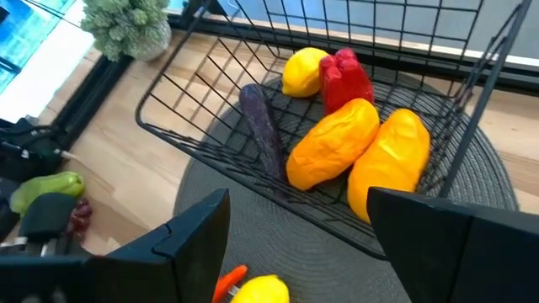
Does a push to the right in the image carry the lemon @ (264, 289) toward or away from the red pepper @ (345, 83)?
toward
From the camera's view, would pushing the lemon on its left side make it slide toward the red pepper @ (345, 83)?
yes
